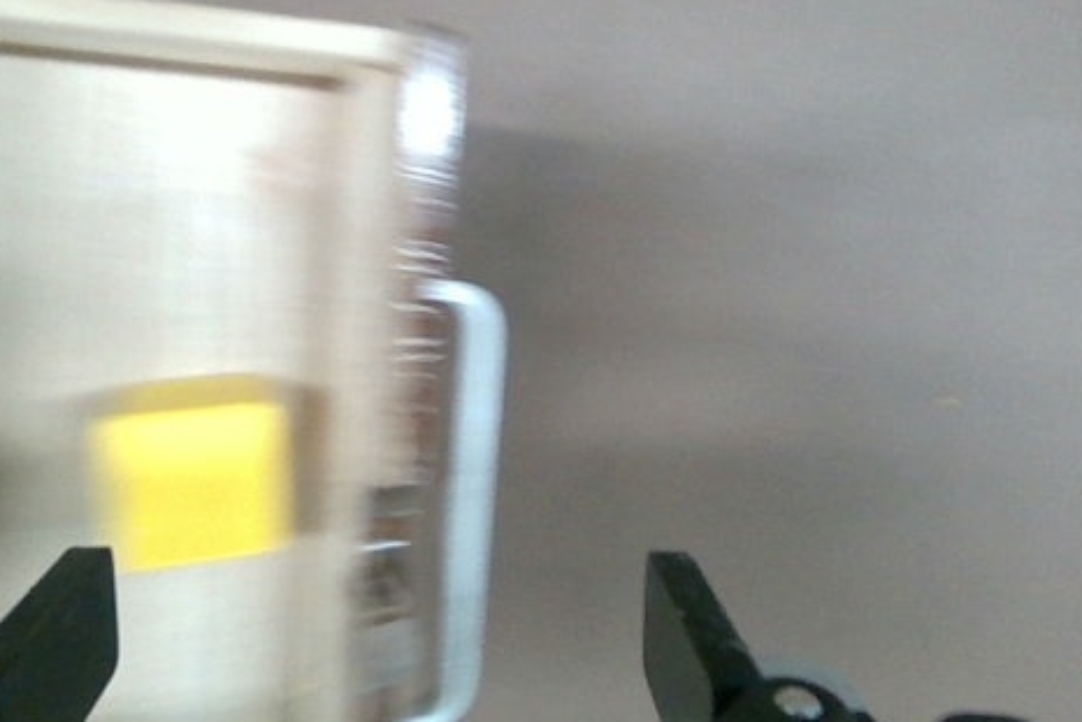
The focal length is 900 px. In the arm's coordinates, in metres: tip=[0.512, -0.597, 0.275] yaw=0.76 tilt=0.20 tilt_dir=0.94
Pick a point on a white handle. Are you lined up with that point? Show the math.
White handle: pixel (472, 307)
Where the gripper would land: (339, 474)
Gap right in the image ≈ 0.086 m
Gap up in the image ≈ 0.023 m
Image right, in the arm's axes = (cos(yaw), sin(yaw)) = (cos(0.76), sin(0.76)) = (0.725, 0.689)
Image up, in the arm's axes = (-sin(yaw), cos(yaw)) = (-0.689, 0.725)
Move = gap right * image right + gap up * image up = 0.086 * (0.725, 0.689) + 0.023 * (-0.689, 0.725) = (0.047, 0.076) m
New position = tip + move = (0.512, -0.597) + (0.047, 0.076) = (0.559, -0.521) m
Length of the move = sqrt(0.047^2 + 0.076^2) = 0.089 m
Lined up (within 0.02 m)? 0.089 >= 0.02, so no
